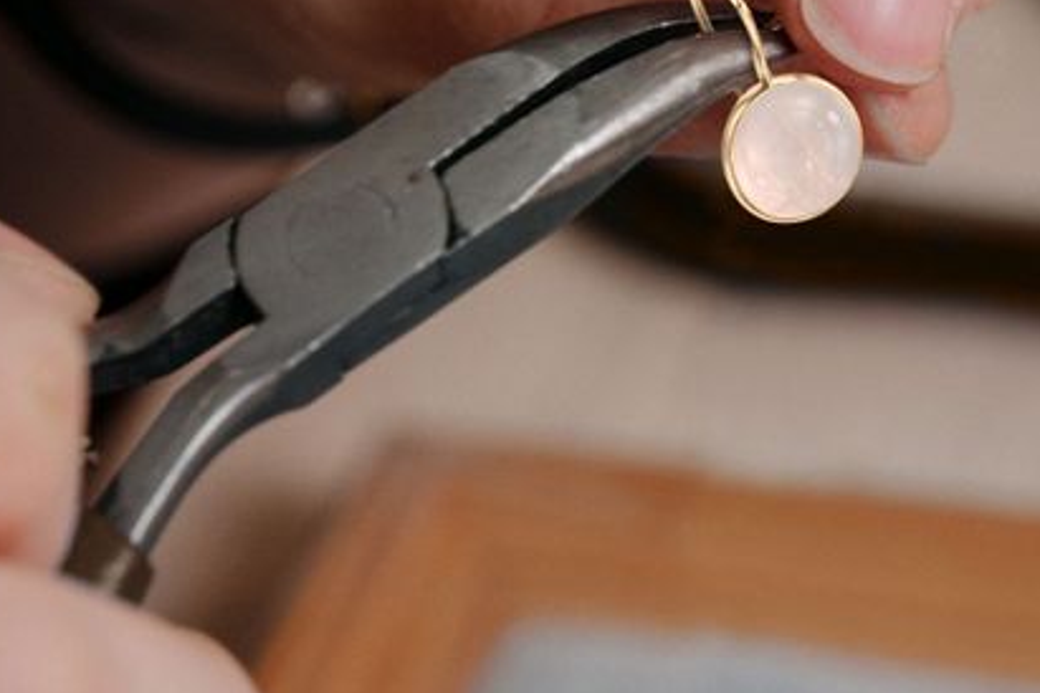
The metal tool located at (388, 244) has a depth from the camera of 22.6 cm.
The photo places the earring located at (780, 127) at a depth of 24.0 cm.
